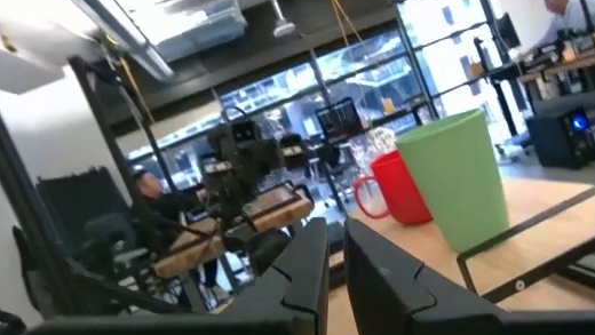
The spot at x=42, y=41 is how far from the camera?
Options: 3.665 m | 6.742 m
3.665 m
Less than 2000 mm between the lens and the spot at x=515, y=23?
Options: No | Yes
No
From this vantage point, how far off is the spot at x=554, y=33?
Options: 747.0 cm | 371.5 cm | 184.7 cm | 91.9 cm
371.5 cm
